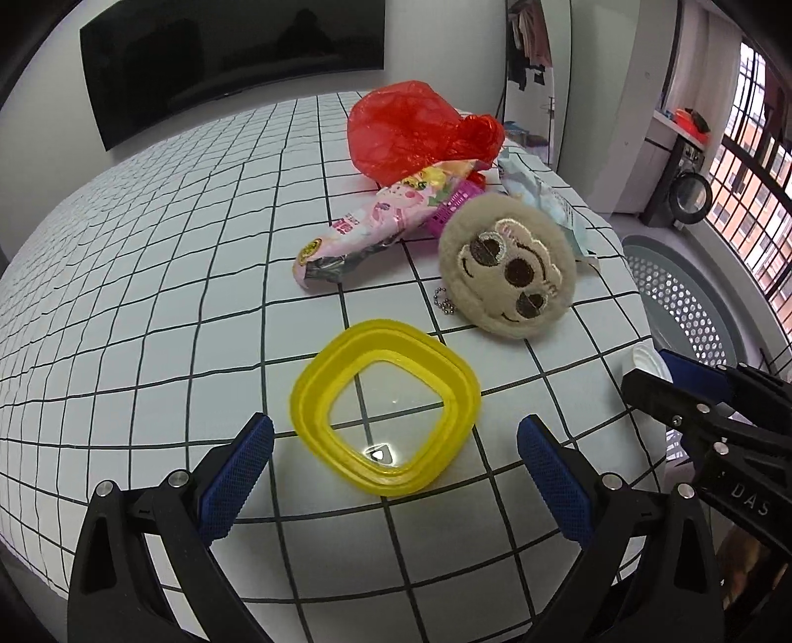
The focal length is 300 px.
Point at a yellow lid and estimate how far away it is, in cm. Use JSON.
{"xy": [377, 340], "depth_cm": 14.6}
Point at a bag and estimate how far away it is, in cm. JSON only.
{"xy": [402, 128], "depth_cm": 20.3}
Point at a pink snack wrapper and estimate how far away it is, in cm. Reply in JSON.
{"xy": [402, 206], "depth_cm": 16.0}
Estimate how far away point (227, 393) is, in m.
0.135
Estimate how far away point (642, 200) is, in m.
1.521
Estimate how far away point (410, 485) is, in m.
0.105
